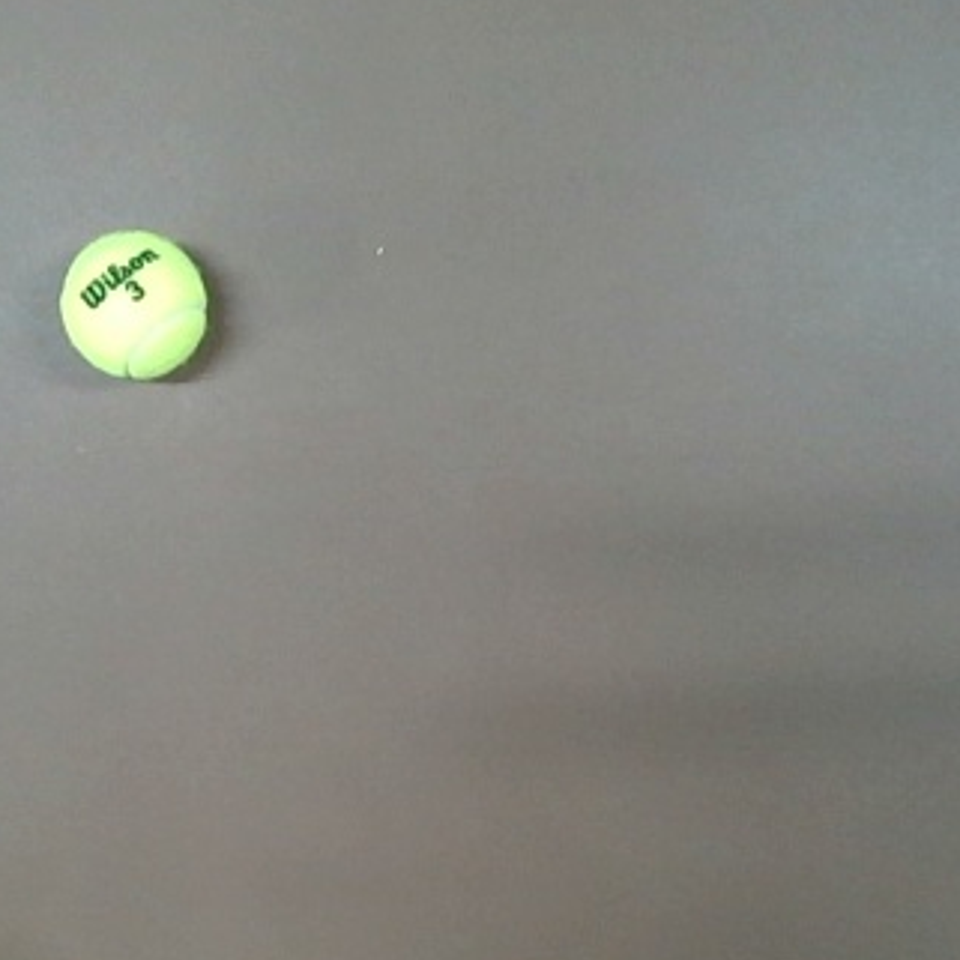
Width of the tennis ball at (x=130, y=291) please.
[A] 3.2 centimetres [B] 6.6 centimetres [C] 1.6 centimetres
[B] 6.6 centimetres
